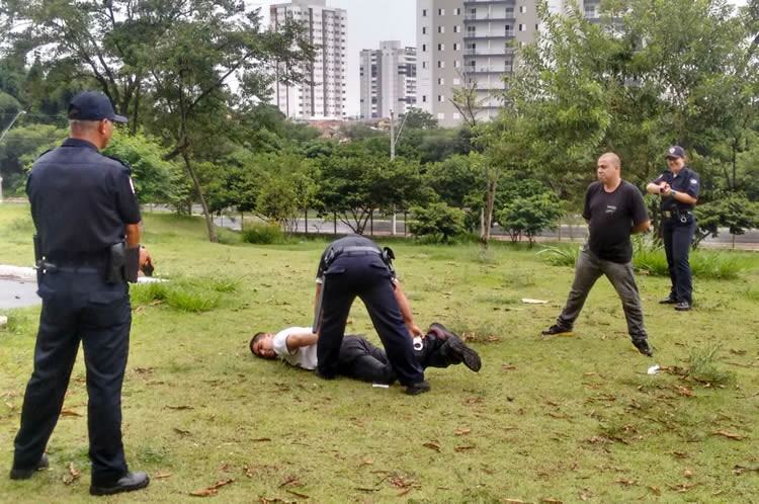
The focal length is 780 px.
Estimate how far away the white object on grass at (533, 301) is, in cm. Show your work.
Endpoints: (521, 300), (548, 302)
Real size ≈ 30.2 cm
Apparent size = √((548 − 521)² + (302 − 300)²) = 27 px
Depth = focal length × real size / apparent size = 780 × 30.2 / 27 = 872.4 cm
